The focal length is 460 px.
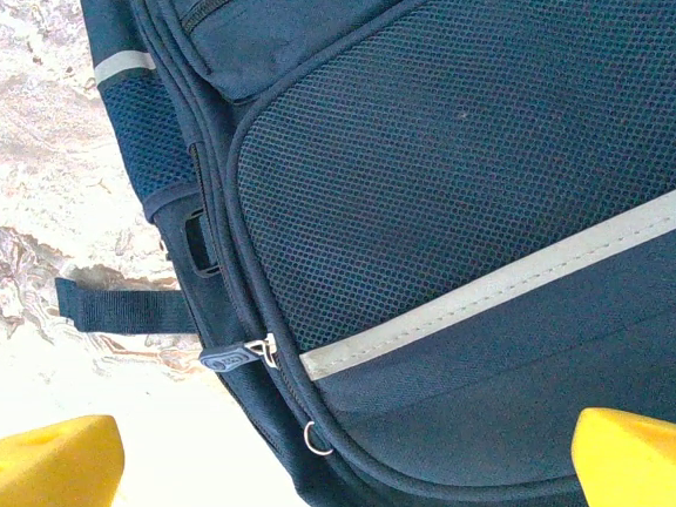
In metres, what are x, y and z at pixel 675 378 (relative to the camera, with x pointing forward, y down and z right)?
(0.121, 0.034, 0.092)

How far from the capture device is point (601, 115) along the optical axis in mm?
133

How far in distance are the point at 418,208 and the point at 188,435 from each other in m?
0.183

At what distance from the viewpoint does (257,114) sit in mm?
171

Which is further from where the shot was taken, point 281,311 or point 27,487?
point 281,311

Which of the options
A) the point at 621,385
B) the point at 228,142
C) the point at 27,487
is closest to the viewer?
the point at 27,487

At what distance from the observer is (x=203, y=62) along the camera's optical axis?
0.635 feet

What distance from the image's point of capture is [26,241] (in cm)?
30.4

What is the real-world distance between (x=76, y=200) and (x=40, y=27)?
13.9 centimetres

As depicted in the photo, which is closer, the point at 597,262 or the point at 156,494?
the point at 597,262

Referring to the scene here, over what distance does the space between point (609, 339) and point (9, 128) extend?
15.09 inches

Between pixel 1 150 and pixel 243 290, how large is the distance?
0.266 m

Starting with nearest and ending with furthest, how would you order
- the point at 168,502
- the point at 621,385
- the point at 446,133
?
the point at 621,385
the point at 446,133
the point at 168,502

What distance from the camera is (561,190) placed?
0.133 meters

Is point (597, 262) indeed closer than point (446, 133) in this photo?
Yes

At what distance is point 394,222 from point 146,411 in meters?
0.192

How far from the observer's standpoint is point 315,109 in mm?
165

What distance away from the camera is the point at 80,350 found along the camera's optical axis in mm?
276

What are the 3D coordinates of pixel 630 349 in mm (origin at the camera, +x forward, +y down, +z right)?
(123, 26, 80)

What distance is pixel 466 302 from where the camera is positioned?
0.442 ft

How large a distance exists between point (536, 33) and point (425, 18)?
0.037 m

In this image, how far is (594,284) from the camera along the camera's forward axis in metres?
0.125

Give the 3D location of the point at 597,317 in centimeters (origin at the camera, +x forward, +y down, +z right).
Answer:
(12.4, 1.8, 7.2)
